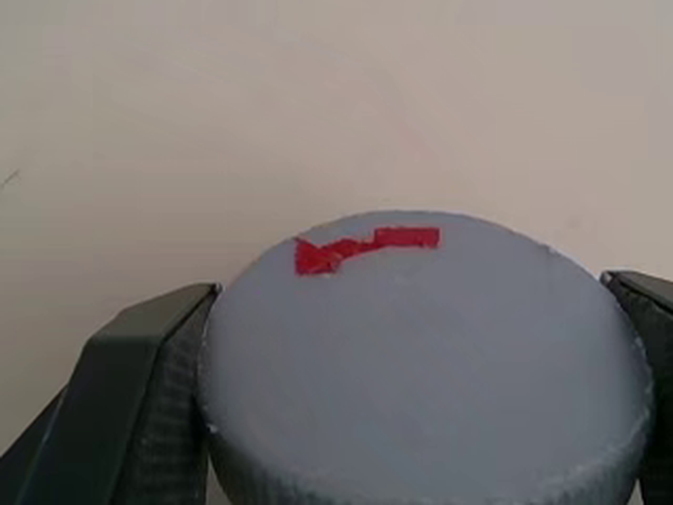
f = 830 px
Input: Report the point-to-point distance between the lid located at (427, 386) and the spot at pixel (238, 367).
Output: approximately 0.7 inches
Input: I want to know how far the lid located at (427, 386) is from the camera.
Output: approximately 3.1 inches
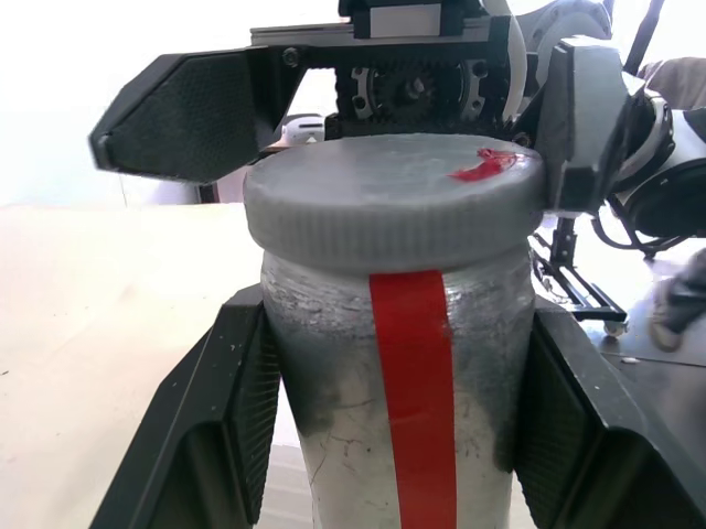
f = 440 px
Input: Report the point-to-point distance between the jar located at (397, 374) and the spot at pixel (305, 252).
Output: approximately 0.9 inches
Input: I want to know how far the jar located at (397, 374) is from the camera.
Output: approximately 2.5 inches
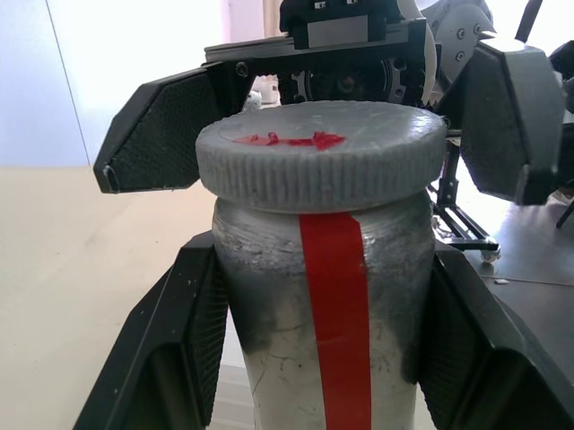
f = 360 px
Input: Report the point-to-point distance between the spot at pixel (231, 279) and the jar located at (269, 359).
Output: approximately 0.8 inches
Input: I want to know how far the jar located at (269, 359) is from the camera.
Output: approximately 2.9 inches
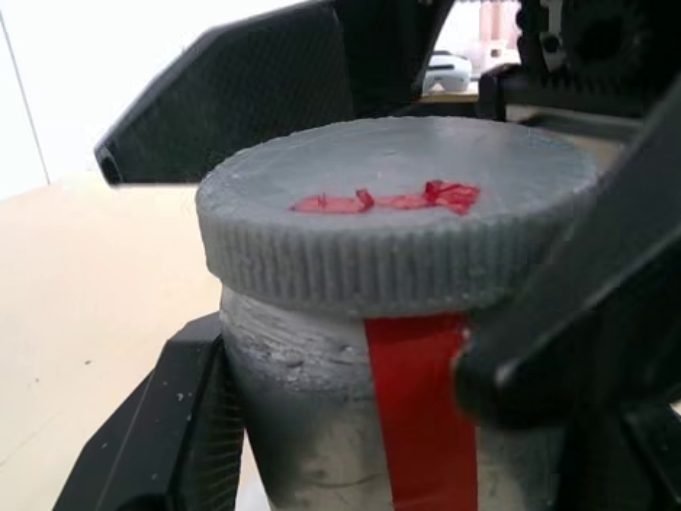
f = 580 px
Input: Report the point-to-point distance between the jar located at (384, 505) and the spot at pixel (212, 492).
Output: approximately 0.8 inches
Input: I want to know how far the jar located at (384, 505) is from the camera.
Output: approximately 2.6 inches
